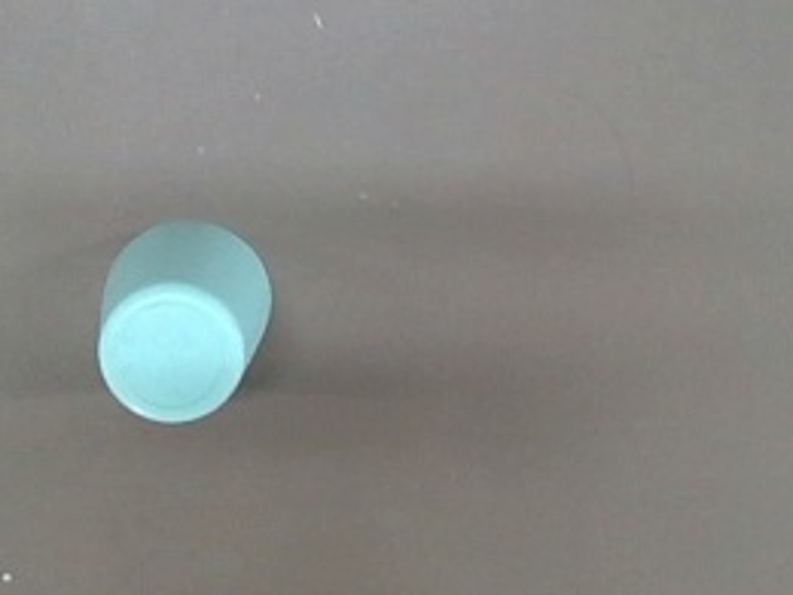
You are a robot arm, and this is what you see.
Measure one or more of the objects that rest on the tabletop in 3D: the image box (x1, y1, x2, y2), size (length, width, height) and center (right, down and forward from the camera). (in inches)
- light blue plastic cup: [98, 220, 271, 424]; [2.6, 2.5, 3.5]; [-3.5, 0.1, 19.2] in

